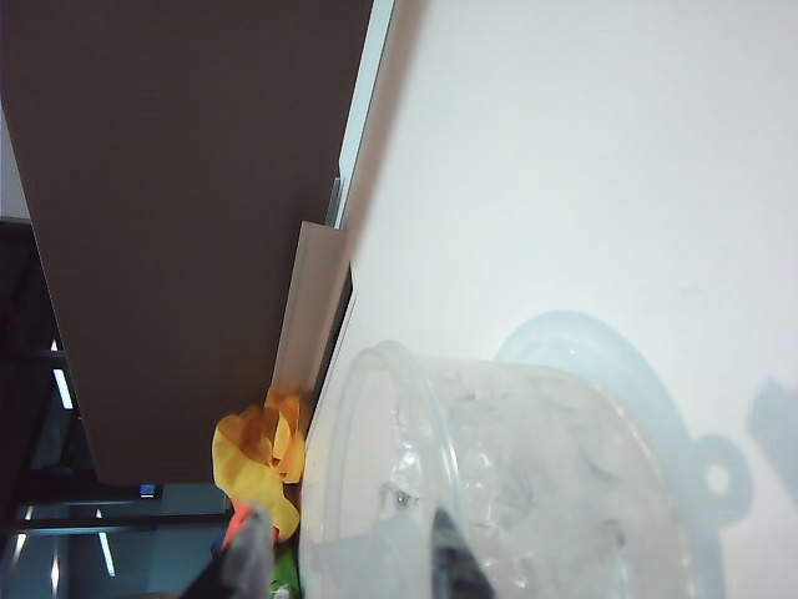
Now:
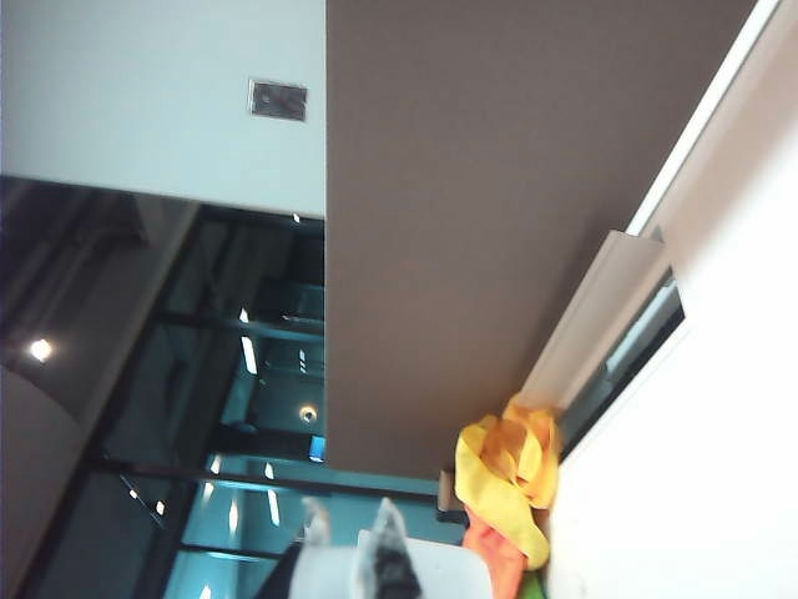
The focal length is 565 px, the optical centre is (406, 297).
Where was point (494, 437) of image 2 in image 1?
[256, 426]
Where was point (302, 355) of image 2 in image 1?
hidden
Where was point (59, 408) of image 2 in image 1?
out of view
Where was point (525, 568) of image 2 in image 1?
[277, 540]
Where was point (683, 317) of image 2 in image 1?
[352, 291]
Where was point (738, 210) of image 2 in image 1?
[373, 198]
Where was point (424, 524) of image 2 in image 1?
hidden
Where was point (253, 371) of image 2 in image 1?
[69, 406]
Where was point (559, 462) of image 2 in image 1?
[304, 438]
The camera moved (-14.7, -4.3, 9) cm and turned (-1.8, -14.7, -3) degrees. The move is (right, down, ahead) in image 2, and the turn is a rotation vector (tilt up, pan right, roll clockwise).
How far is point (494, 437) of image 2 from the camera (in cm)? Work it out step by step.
Match in image 1: (256, 426)
Lens distortion: small
Corrected for the turn = (256, 426) rotated by (1.8, 14.7, 3) degrees = (399, 399)
Shift in x = 399 - 494 = -95 px
Pixels from centre = 399 - 406 = -7 px
Depth = (focal length * move right - pixels from centre * move ahead) / shift = (565 * (-14.7) - (-7) * 9) / (-95) = (-8305.5 - (-63)) / (-95) = -8242.5 / (-95) = 86.8 cm
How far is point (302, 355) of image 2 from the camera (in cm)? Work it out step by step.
Match in image 1: hidden, so can't triangulate
Estimated depth: about 565.9 cm
